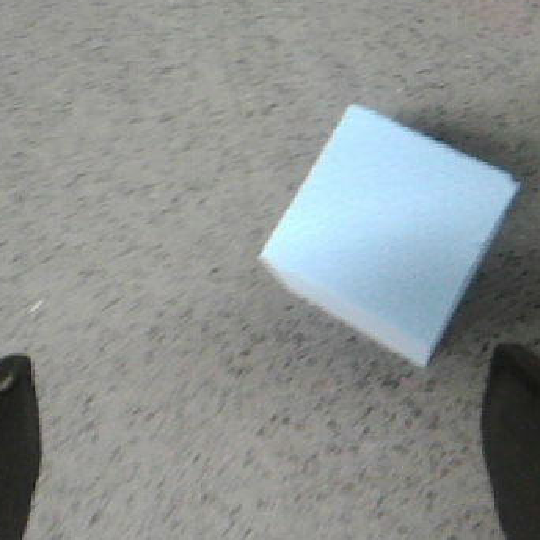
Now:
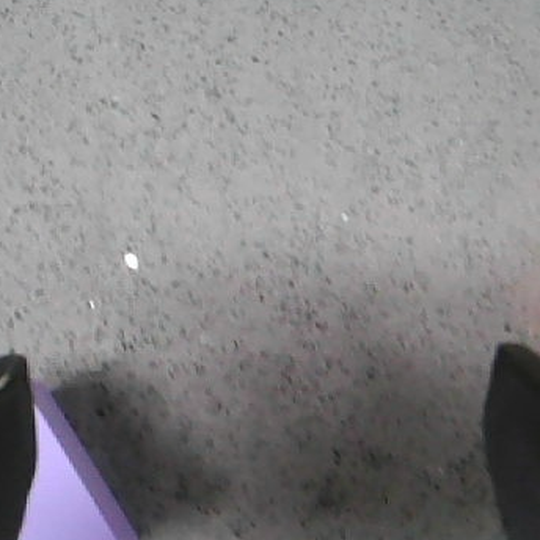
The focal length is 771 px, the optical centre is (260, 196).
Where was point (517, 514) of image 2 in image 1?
on the gripper
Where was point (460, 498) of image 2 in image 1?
out of view
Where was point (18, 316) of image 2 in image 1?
out of view
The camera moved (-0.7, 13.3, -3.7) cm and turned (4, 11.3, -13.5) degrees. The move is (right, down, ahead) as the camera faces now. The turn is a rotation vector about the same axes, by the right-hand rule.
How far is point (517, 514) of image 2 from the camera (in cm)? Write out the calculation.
In image 1: it moves with the camera, so can't triangulate
Estimated depth ≈ 10.0 cm
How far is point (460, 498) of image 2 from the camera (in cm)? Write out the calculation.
In image 1: out of view, so can't triangulate
Estimated depth ≈ 26.8 cm
